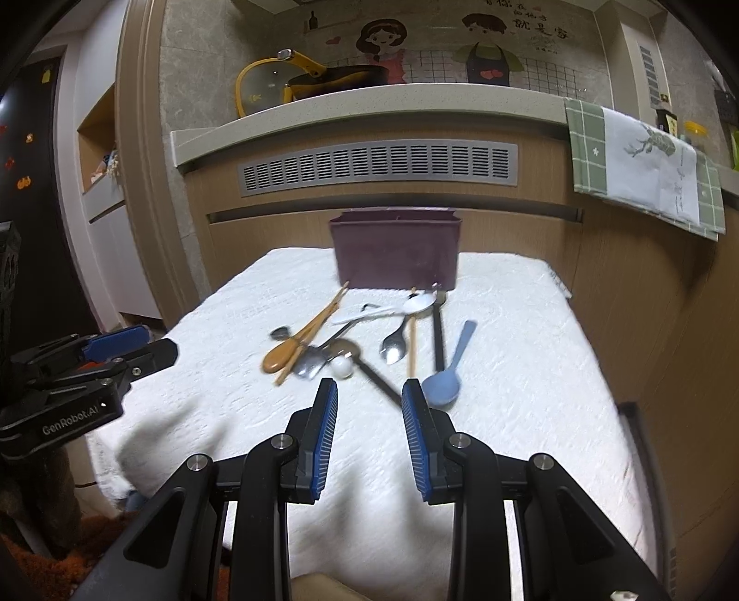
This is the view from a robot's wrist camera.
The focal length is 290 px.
<question>Say the depth of point (x=315, y=343). I need it in millimetres. No need to be exact. Digits only.</question>
<answer>327</answer>
<question>Distance from point (x=290, y=509) to point (x=152, y=255)? I need it in millimetres. No need to be exact. Digits only.</question>
<answer>736</answer>
<question>Tell me how far into the scene point (x=414, y=371) sits, measured from the camera. I need it in millimetres. No need to be exact. Digits only.</question>
<answer>273</answer>
<question>What's the distance from my viewpoint to point (x=152, y=255)? I need it in millimetres. No need to be exact. Digits only.</question>
<answer>589</answer>
<question>What is the depth value of point (x=260, y=346)? I need it in millimetres. No need to be exact. Digits only.</question>
<answer>327</answer>
<question>Can you tell how far point (x=353, y=402) is from the camera? I need it in millimetres. No need to be exact. Digits only.</question>
<answer>246</answer>
<question>Of the two, point (x=290, y=509) and point (x=602, y=276), which is closest to the camera?</question>
<answer>point (x=290, y=509)</answer>
